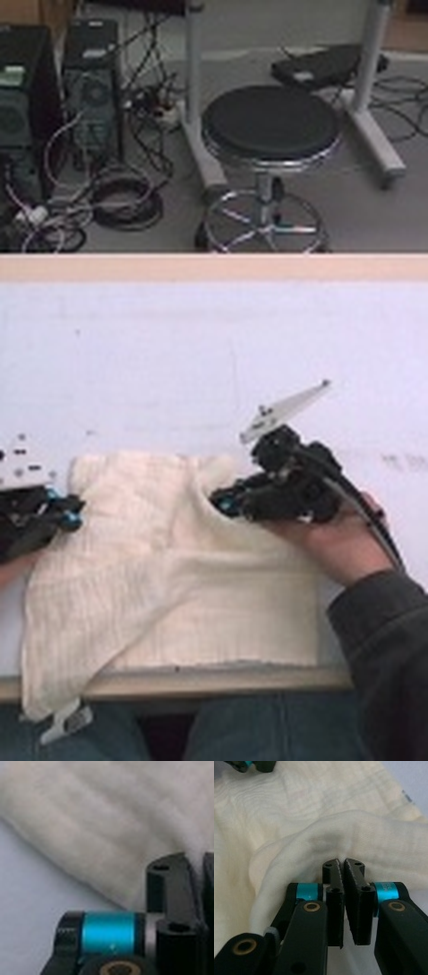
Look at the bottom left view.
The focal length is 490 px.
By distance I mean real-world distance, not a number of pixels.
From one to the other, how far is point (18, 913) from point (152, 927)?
5.0 cm

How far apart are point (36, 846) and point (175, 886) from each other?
1.86 inches

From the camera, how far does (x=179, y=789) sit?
0.118 m

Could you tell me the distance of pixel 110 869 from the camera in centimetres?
10.9

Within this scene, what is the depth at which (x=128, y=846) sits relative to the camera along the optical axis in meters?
0.113

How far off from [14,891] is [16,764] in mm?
35

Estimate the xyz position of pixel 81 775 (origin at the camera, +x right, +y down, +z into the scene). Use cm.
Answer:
(-0.6, -2.4, 12.9)

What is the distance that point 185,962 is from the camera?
2.98 inches

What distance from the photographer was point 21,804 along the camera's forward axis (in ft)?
0.411

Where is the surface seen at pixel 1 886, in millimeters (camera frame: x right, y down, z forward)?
(-27, 5, 128)

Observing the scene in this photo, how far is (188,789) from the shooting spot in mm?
118

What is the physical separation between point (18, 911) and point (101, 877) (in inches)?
1.10

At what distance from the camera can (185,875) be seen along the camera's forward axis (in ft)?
0.305

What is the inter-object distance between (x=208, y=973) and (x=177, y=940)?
16 mm

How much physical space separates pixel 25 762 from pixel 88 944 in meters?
0.067

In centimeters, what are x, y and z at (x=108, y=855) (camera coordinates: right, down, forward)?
(0.1, -0.3, 11.2)

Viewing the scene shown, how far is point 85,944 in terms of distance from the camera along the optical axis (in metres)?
0.083

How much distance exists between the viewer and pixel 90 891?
0.354ft
